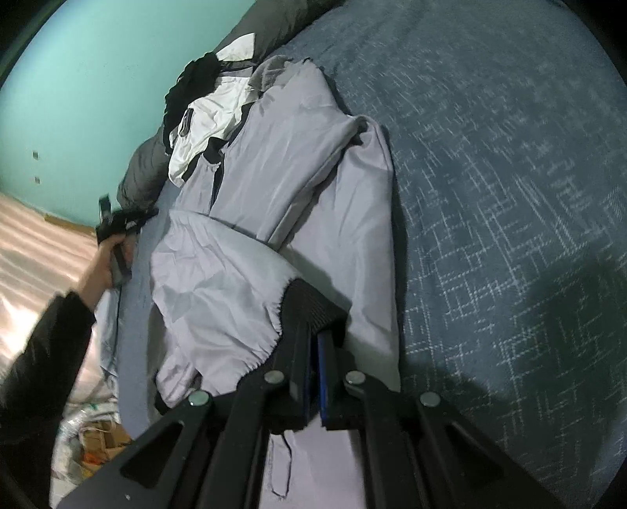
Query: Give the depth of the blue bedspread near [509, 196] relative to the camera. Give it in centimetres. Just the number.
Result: 9.3
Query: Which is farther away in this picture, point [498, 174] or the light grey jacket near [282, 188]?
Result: light grey jacket near [282, 188]
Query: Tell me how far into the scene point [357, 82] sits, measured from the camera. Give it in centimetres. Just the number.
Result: 21.8
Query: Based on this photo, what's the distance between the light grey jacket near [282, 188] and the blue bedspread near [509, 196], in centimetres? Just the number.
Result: 17.5
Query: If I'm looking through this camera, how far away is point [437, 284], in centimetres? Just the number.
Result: 11.7
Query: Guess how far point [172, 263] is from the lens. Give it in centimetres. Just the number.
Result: 38.4
